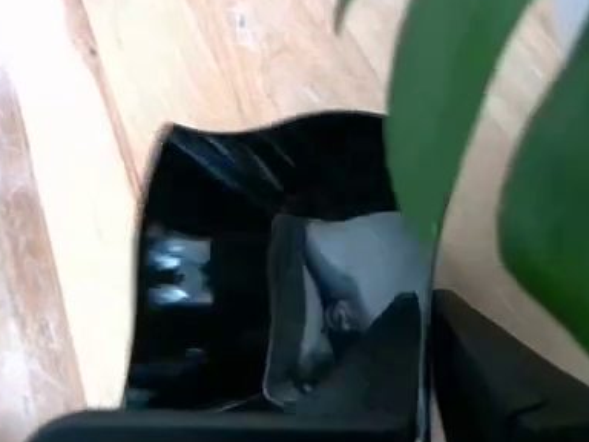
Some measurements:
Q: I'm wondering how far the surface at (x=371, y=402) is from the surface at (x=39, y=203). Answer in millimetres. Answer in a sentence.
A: The actual distance between the surface at (x=39, y=203) and the surface at (x=371, y=402) is close to 197 millimetres.
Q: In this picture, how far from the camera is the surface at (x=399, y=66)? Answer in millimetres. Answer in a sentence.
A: Seen from the camera, the surface at (x=399, y=66) lies at a depth of 144 millimetres.
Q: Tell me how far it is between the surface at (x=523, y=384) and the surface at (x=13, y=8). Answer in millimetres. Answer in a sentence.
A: Going straight from the surface at (x=523, y=384) to the surface at (x=13, y=8) covers 296 millimetres.
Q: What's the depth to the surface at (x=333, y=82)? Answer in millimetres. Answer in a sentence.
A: In camera coordinates, the surface at (x=333, y=82) has a depth of 161 millimetres.
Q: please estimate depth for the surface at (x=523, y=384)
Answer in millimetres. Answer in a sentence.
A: The surface at (x=523, y=384) appears at a camera distance of 60 millimetres.
